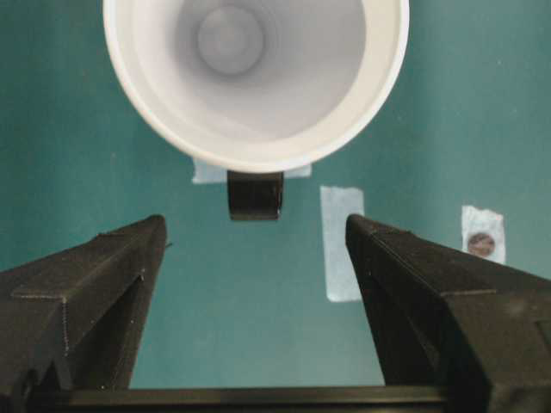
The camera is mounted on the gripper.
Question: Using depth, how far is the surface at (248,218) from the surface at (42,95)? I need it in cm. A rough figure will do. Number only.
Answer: 12

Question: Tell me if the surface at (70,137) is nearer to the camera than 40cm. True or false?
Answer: true

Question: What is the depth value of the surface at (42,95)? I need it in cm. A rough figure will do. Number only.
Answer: 23

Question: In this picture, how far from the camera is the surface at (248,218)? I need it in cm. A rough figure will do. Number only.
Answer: 17

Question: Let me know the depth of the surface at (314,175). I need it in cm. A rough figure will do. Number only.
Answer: 23

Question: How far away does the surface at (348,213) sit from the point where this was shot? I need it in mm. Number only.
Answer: 231

